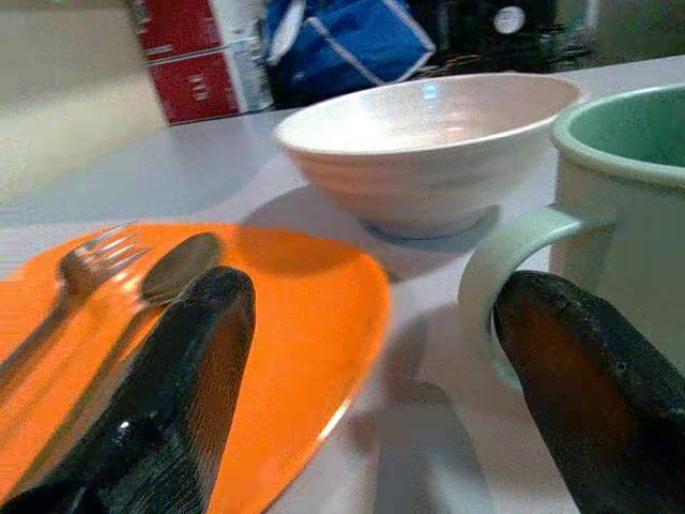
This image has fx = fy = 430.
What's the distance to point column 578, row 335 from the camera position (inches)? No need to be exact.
Point column 578, row 335 appears at a camera distance of 3 inches.
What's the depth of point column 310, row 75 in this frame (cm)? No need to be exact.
Looking through the camera, point column 310, row 75 is about 73 centimetres away.
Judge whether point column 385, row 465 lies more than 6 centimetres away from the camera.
yes
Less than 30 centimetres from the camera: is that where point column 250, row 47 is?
no
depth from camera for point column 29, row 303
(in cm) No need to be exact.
The depth of point column 29, row 303 is 23 centimetres.
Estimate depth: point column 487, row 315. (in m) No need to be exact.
Measured from the camera, point column 487, row 315 is 0.10 metres away.
